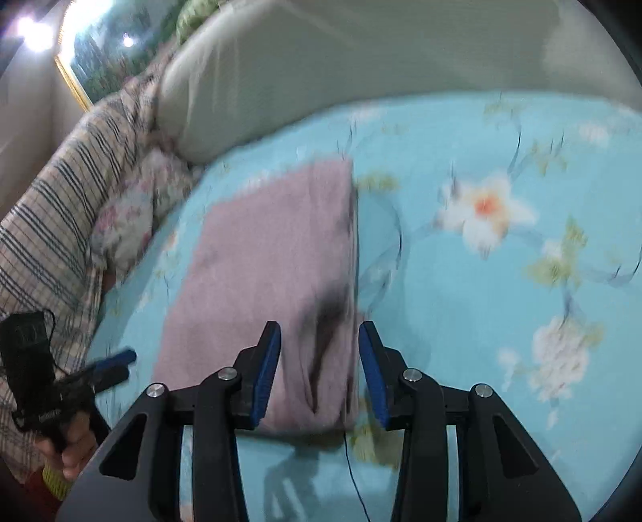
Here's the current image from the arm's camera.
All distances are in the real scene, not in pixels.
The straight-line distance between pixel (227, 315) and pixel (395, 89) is 18.3 inches.
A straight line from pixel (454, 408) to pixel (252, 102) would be 24.0 inches long.
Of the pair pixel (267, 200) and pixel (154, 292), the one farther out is pixel (154, 292).
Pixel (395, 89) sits 14.3 inches from the camera.
